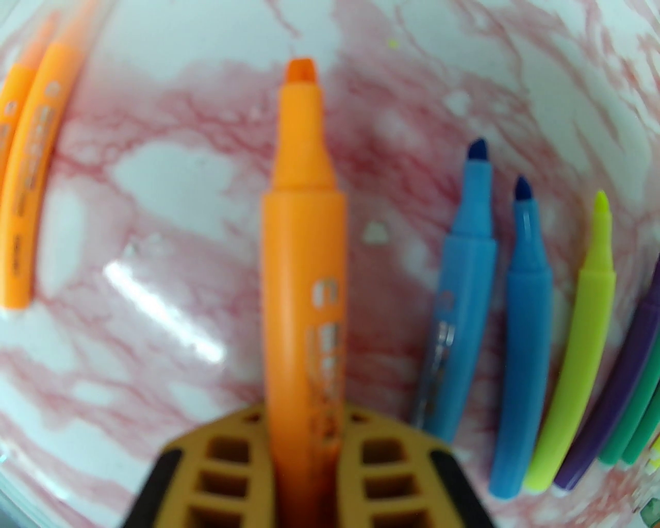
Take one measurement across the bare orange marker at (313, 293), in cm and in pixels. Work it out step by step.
Actual size ~ 1.5 cm
Edges: (261, 293), (346, 293)
Apparent size = 346 - 261 = 85 px
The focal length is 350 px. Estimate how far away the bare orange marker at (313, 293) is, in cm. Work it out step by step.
Distance = focal length * actual size / apparent size = 350 * 1.5 / 85 = 6.2 cm
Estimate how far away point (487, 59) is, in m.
0.082
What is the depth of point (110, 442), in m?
0.100
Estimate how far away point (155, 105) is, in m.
0.086
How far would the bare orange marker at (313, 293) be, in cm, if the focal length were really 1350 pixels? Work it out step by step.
Distance = focal length * actual size / apparent size = 1350 * 1.5 / 85 = 23.8 cm
